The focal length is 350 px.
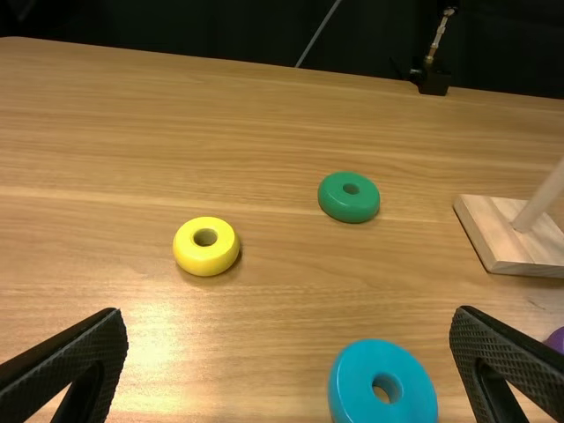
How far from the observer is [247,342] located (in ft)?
0.718

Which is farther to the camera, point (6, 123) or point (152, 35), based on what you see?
point (152, 35)

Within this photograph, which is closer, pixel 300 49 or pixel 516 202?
pixel 516 202

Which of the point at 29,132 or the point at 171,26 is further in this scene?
the point at 171,26

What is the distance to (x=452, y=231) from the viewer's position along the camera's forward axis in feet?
1.054

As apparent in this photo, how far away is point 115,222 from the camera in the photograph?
0.279m

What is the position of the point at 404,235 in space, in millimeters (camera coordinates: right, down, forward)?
(108, 23, 309)

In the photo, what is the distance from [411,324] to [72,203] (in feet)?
0.939

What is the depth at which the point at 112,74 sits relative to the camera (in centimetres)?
47.4

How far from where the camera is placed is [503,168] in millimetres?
418

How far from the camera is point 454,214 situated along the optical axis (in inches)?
13.43

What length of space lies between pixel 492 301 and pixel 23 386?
0.296 meters

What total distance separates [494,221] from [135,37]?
0.623 metres

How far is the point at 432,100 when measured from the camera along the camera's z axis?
0.547 m

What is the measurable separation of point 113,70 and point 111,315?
50.9 centimetres

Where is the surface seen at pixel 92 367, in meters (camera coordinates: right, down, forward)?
(-0.038, 0.031, 0.067)

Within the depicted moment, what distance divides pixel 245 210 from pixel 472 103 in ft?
1.503

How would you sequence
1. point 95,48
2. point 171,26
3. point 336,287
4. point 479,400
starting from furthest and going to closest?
point 171,26
point 95,48
point 336,287
point 479,400

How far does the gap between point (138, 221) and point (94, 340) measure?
0.750 feet

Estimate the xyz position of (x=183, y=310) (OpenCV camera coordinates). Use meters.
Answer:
(-0.068, 0.067, 0.230)

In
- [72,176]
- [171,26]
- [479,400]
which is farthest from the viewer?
[171,26]

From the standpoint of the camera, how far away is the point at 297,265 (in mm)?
270

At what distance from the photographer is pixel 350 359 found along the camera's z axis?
19.9 centimetres
